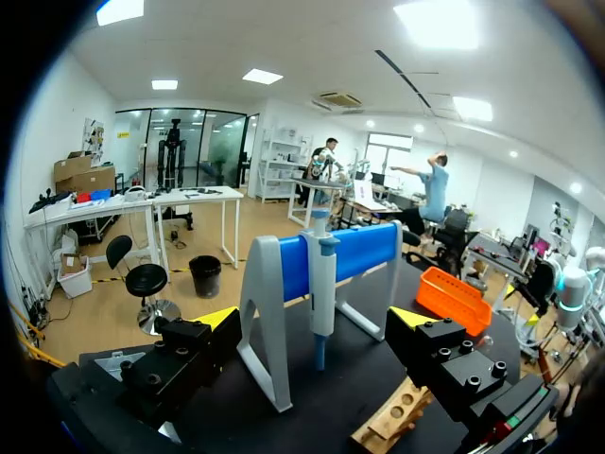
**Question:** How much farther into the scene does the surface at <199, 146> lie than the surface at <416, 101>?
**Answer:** 1.83 metres

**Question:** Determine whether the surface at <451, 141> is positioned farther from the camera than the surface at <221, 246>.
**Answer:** yes

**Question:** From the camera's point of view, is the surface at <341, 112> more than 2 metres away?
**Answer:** yes

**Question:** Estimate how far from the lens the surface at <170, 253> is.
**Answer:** 1.88 metres

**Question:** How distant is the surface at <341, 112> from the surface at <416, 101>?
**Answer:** 2.17 metres

